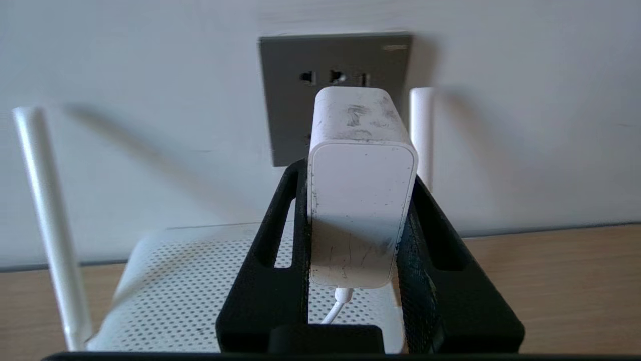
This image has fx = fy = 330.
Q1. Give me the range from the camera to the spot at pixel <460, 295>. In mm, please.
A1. 73 millimeters

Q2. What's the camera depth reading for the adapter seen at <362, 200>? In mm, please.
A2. 97 millimeters

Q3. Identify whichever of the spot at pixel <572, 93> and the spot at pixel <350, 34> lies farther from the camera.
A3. The spot at pixel <572, 93>

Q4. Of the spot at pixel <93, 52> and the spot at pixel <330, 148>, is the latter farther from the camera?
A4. No

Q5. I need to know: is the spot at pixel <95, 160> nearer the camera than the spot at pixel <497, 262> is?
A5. Yes

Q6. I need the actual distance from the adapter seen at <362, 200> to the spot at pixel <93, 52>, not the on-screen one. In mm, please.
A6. 193 millimeters

